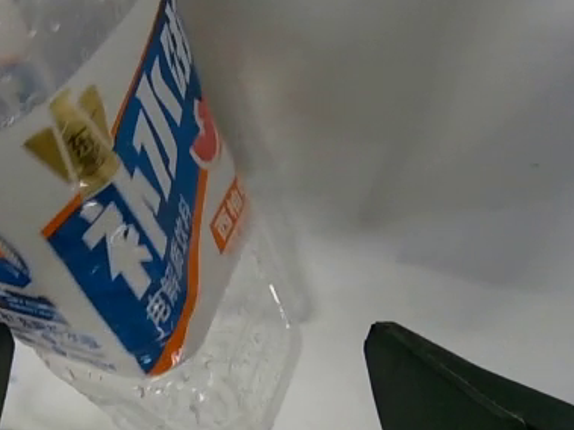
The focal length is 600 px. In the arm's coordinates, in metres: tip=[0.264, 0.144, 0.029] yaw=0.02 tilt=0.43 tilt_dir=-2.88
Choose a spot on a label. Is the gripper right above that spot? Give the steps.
Label: at (93, 217)
Going straight down, the gripper lands at: (189, 330)
Offset right in the picture ≈ -0.014 m
Offset up in the picture ≈ 0.049 m
Picture right, in the arm's axes = (cos(yaw), sin(yaw)) = (cos(0.02), sin(0.02)) = (1.000, 0.020)
Picture up, in the arm's axes = (-sin(yaw), cos(yaw)) = (-0.020, 1.000)
Move = offset right * picture right + offset up * picture up = -0.014 * (1.000, 0.020) + 0.049 * (-0.020, 1.000) = (-0.015, 0.049) m
New position = tip + move = (0.264, 0.144) + (-0.015, 0.049) = (0.249, 0.193) m
Distance to move = sqrt((-0.015)^2 + 0.049^2) = 0.051 m
Lined up (within 0.02 m)? 0.051 >= 0.02, so no
